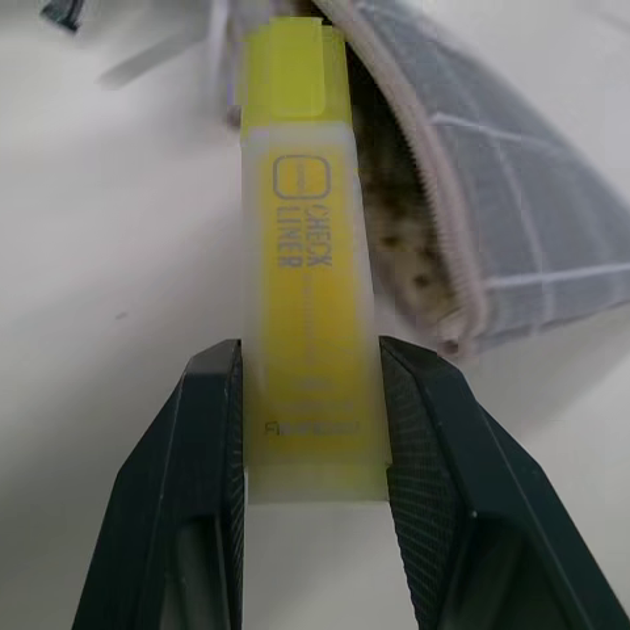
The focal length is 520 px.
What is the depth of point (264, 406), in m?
0.08
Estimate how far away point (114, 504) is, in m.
0.06
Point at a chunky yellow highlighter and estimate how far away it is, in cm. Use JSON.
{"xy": [314, 407], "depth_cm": 8.3}
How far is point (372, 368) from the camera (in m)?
0.09
